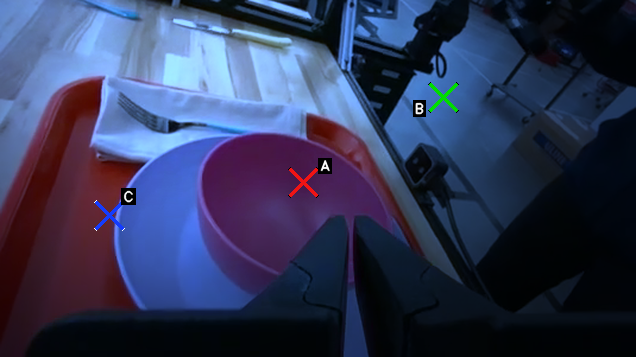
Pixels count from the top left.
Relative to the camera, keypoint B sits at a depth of 3.15 meters.
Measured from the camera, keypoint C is 0.32 meters away.
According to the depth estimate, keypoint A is 0.36 meters from the camera.
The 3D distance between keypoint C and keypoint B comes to 3.15 meters.
